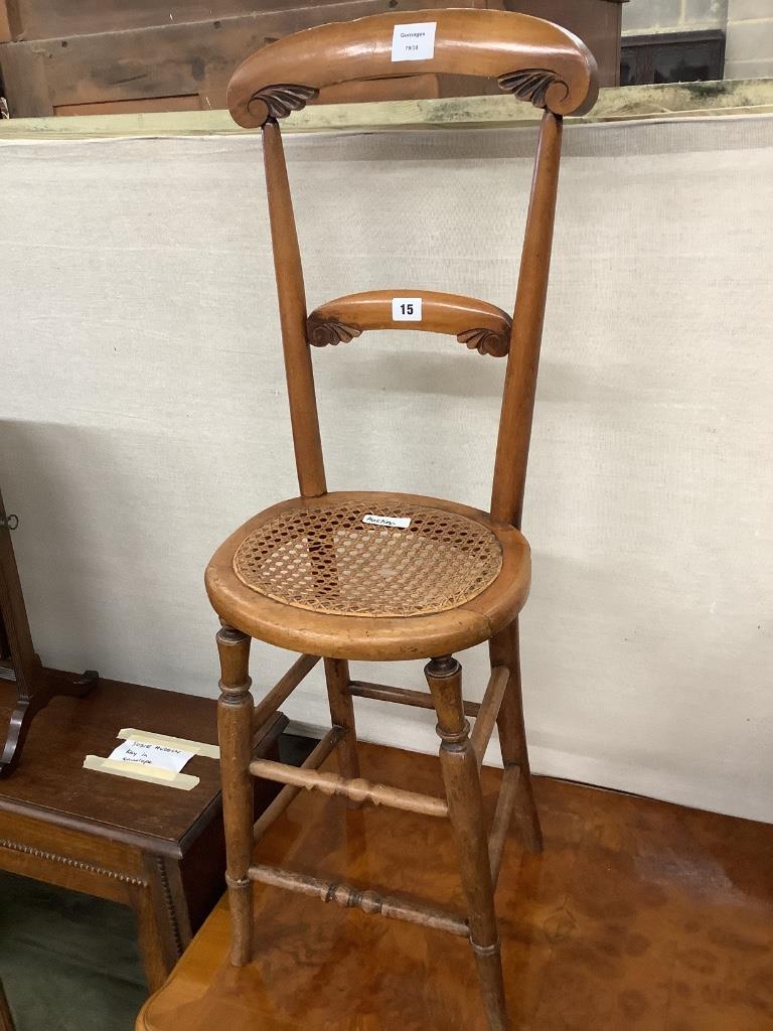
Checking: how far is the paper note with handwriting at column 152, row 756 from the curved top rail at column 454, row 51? Estimated: 0.87m.
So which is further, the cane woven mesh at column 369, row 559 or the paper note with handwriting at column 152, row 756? The paper note with handwriting is further.
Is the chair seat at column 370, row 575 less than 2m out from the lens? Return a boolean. true
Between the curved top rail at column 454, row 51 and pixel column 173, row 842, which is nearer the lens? The curved top rail at column 454, row 51.
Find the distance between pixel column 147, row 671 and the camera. It's about 1.83m away.
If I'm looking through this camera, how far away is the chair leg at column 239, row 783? Estimated at 1.28m.
